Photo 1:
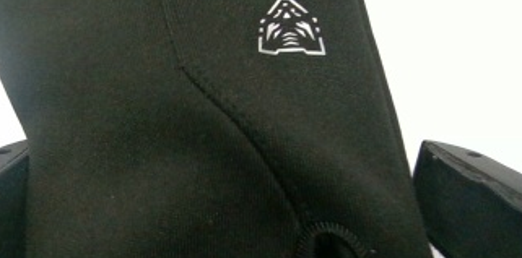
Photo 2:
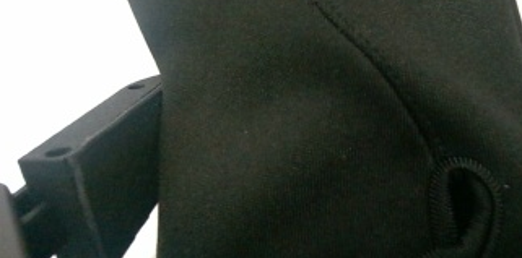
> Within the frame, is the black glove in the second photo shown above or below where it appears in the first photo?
Above.
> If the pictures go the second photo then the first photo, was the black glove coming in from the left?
No.
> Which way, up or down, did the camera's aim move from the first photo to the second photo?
Down.
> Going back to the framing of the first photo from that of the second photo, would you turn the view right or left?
Right.
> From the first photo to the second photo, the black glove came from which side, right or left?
Left.
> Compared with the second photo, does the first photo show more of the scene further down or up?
Up.
